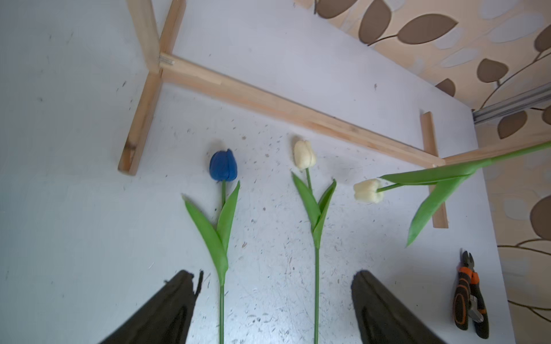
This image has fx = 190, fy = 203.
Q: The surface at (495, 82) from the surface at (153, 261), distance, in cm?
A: 91.6 cm
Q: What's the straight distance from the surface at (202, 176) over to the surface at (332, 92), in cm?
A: 30.5 cm
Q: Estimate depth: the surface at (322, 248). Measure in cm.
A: 31.5 cm
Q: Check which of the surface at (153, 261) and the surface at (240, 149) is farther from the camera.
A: The surface at (240, 149)
